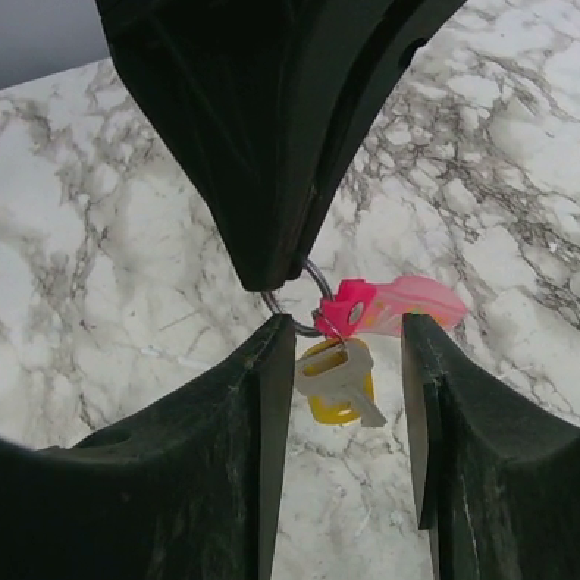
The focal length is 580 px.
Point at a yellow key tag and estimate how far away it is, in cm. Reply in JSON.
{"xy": [334, 381], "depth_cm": 17.6}
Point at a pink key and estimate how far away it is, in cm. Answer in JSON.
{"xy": [363, 307], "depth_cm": 17.4}
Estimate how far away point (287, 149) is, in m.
0.13
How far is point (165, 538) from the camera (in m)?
0.06
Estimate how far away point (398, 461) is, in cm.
32.4
